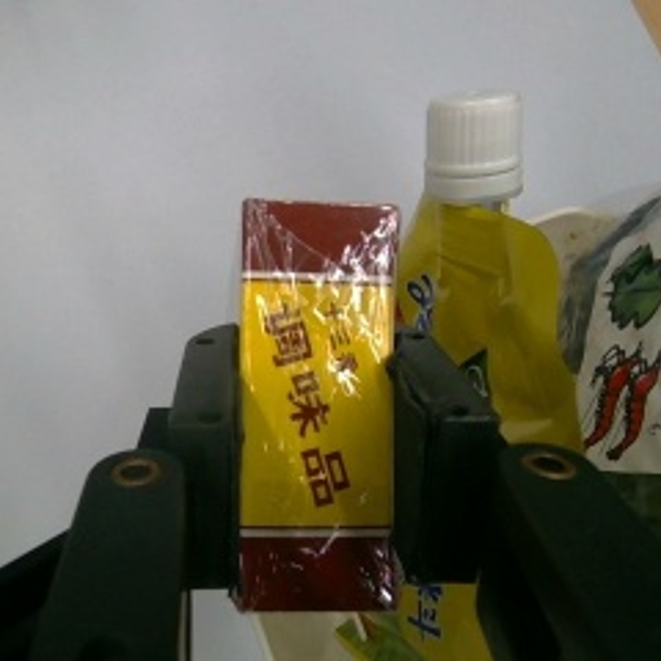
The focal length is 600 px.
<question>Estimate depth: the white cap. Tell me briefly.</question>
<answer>Roughly 12.2 centimetres from the viewpoint.</answer>
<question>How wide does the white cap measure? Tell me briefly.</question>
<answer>About 1.8 centimetres.</answer>
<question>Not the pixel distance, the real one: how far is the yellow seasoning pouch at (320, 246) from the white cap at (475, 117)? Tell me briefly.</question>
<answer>I get 5.4 centimetres.</answer>
